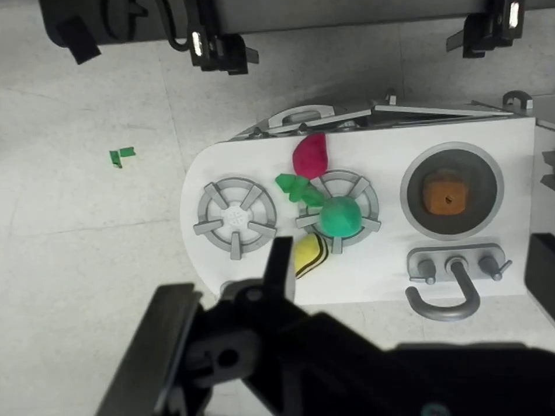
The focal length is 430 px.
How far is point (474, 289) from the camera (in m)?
0.661
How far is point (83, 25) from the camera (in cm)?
43.0
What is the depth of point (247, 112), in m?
1.144
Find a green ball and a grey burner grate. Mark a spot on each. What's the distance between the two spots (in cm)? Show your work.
Green ball: at (339, 212), depth ≈ 67.0 cm
Grey burner grate: at (235, 196), depth ≈ 72.8 cm
Offset in the image plane ≈ 17.8 cm
Depth offset = 72.8 − 67.0 = 5.8 cm
Total distance = √(offset in the image plane² + depth offset²) = √(17.8² + 5.8²) = 18.7 cm
